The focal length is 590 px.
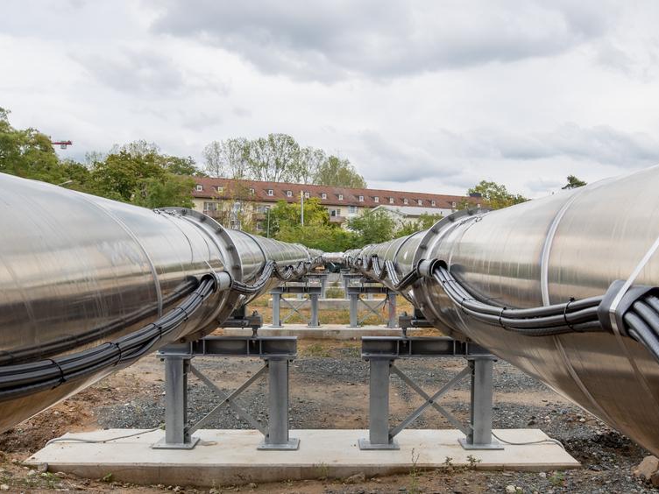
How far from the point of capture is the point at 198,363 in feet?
45.9

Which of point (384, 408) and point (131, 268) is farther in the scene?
point (384, 408)

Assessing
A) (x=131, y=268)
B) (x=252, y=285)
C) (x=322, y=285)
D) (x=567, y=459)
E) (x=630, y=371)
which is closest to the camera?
(x=630, y=371)

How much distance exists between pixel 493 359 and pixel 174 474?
13.8ft

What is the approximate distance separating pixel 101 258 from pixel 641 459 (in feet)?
25.2

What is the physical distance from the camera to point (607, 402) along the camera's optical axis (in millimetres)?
2048

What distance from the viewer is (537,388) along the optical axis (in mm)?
11642

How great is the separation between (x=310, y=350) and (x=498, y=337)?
12487 millimetres

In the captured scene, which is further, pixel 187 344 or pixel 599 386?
pixel 187 344

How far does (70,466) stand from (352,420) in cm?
440

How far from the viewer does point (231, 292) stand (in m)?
4.75

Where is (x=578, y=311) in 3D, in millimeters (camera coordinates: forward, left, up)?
(1793, -751, -194)

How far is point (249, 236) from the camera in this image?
851 cm

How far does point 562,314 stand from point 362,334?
48.8 feet

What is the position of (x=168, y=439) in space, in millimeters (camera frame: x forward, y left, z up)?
(7680, 2094, -2504)

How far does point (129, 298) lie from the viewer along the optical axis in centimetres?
261

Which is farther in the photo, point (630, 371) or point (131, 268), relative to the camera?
point (131, 268)

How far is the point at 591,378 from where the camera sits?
206 cm

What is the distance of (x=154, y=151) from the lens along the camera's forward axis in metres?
55.2

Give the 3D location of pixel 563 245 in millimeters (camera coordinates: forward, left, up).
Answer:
(2146, -845, 5)

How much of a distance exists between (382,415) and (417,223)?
131 feet

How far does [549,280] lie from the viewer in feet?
7.20

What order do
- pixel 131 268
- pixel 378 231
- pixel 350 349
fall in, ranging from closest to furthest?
1. pixel 131 268
2. pixel 350 349
3. pixel 378 231
